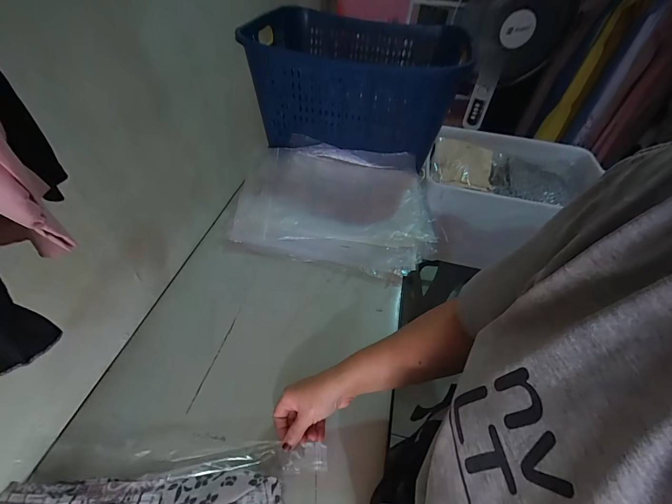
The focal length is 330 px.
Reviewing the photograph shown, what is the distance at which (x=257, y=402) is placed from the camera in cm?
51.2

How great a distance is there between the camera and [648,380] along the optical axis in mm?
167

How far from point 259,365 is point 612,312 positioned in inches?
19.31

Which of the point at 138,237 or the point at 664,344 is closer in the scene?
the point at 664,344

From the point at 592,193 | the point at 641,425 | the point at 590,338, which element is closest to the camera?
the point at 641,425

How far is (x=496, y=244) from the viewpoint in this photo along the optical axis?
1057 mm

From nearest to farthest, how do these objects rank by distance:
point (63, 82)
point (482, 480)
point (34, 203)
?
point (482, 480) → point (34, 203) → point (63, 82)

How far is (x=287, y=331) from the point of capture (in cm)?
59.9

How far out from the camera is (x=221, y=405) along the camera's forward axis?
50.0 centimetres

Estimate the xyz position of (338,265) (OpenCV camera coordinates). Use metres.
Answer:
(0.005, 0.028, 0.698)

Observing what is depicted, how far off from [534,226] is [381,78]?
64.3cm

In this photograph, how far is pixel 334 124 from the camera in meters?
0.813

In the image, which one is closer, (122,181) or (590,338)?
(590,338)

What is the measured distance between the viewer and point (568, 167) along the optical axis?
109.1 centimetres

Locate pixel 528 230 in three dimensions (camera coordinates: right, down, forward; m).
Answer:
(0.585, -0.066, 1.005)

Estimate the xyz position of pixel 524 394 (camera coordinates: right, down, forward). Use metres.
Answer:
(0.124, 0.094, 0.218)

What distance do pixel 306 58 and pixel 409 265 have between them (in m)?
0.486

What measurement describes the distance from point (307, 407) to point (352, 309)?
237 millimetres

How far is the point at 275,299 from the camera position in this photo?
62.2 centimetres

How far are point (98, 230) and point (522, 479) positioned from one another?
4.072ft

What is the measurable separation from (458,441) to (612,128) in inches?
92.06

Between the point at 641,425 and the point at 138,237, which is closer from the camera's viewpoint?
the point at 641,425

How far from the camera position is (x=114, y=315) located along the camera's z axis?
1.209 metres
